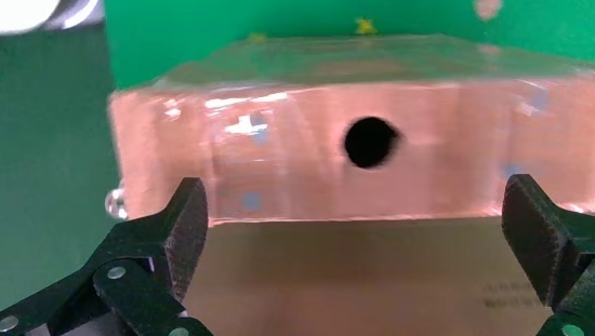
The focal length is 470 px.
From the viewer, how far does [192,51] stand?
38.3cm

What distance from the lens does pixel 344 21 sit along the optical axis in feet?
1.198

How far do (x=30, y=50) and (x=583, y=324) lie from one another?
1.471 feet

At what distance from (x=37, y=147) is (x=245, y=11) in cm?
23.2

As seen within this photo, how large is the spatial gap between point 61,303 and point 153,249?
23 mm

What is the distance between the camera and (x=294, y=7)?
0.366 metres

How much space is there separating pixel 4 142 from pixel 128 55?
15.5cm

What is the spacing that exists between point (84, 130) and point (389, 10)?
28.5 centimetres

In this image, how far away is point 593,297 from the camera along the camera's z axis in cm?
8.7

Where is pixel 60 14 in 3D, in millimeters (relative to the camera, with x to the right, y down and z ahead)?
(-191, -124, 390)

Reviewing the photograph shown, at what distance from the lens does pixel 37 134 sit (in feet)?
1.433

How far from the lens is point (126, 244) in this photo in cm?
11.6

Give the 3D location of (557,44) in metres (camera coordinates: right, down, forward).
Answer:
(0.203, -0.096, 0.354)

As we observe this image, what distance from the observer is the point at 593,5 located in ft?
1.120

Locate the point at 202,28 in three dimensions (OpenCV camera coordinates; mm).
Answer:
(-75, -111, 378)

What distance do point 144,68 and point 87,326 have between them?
1.068 feet

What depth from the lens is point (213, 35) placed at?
37.9 centimetres

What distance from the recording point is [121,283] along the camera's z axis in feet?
0.327
